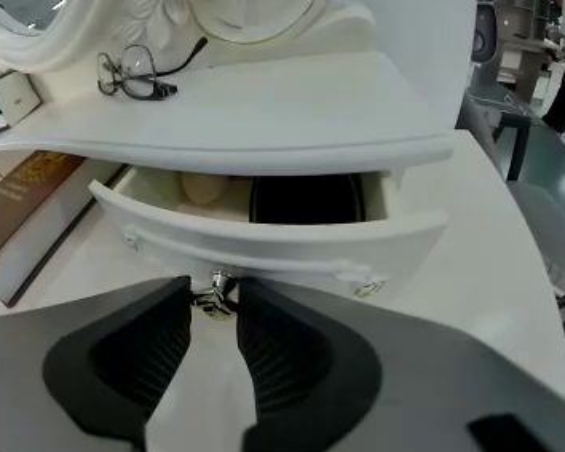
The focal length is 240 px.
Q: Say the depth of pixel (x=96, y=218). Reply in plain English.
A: From where the picture was taken, pixel (x=96, y=218) is about 20.4cm away.
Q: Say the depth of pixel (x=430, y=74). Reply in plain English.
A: From where the picture was taken, pixel (x=430, y=74) is about 19.9cm away.
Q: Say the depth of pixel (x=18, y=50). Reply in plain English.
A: From where the picture was taken, pixel (x=18, y=50) is about 14.0cm away.
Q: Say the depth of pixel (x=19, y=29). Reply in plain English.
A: From where the picture was taken, pixel (x=19, y=29) is about 13.2cm away.
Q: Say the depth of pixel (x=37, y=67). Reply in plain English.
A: From where the picture was taken, pixel (x=37, y=67) is about 16.7cm away.
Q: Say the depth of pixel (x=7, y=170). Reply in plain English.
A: From where the picture was taken, pixel (x=7, y=170) is about 23.8cm away.
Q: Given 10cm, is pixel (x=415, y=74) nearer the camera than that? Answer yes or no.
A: No
